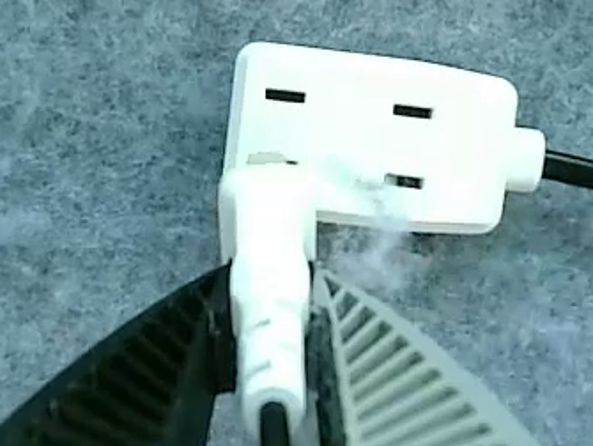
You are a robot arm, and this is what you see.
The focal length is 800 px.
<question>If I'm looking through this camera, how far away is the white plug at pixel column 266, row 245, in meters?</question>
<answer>0.120</answer>
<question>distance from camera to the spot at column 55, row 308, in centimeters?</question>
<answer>15.2</answer>
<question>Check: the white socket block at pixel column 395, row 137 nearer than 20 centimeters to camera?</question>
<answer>Yes</answer>
